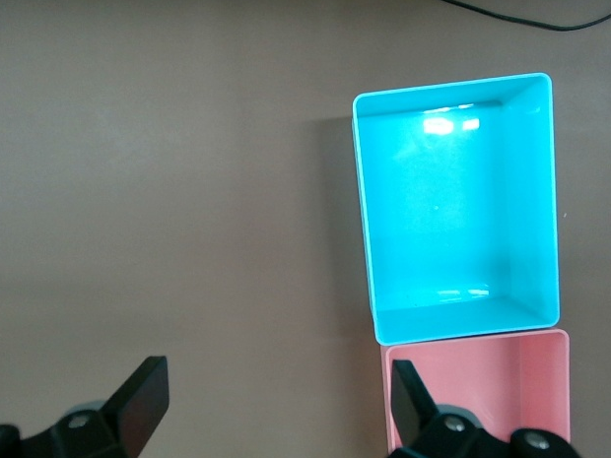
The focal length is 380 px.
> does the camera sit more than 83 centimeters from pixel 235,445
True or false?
False
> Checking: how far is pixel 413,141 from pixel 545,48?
Around 22.8 centimeters
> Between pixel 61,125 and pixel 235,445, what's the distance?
Around 56.7 centimeters
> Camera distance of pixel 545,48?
Around 54.0 centimeters
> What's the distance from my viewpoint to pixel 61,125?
Around 56.1 centimeters
